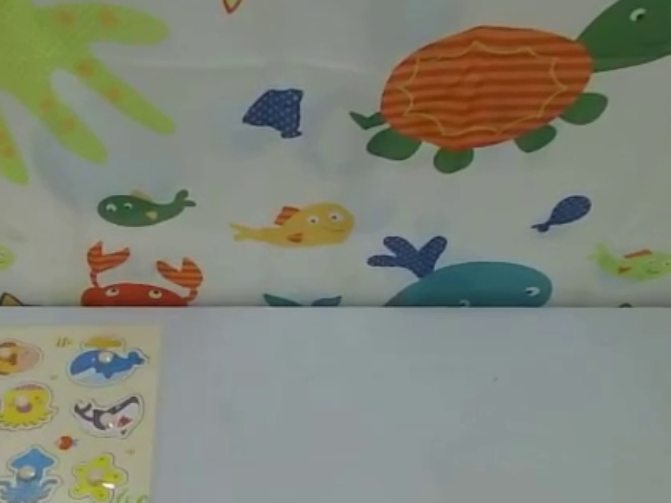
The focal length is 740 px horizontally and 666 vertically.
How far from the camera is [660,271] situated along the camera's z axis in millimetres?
746

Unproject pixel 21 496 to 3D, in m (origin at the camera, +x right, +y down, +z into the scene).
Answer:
(-0.254, 0.220, 0.553)

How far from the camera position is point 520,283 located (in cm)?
75.1

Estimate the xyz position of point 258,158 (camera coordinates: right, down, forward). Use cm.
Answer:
(-6.4, -8.2, 61.5)

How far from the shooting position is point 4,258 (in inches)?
27.11

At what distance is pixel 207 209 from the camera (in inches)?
25.83

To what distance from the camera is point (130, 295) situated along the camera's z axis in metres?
0.732

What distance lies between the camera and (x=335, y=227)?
67.4 cm

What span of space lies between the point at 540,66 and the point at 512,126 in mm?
54

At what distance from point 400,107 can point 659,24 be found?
0.173m

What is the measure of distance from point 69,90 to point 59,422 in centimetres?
30.4

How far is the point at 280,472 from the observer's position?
59.2 cm

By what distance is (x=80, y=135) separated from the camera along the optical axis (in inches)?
23.06

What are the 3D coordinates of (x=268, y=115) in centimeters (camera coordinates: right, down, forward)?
(-5.3, -11.3, 58.3)

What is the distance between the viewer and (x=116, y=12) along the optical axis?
511mm
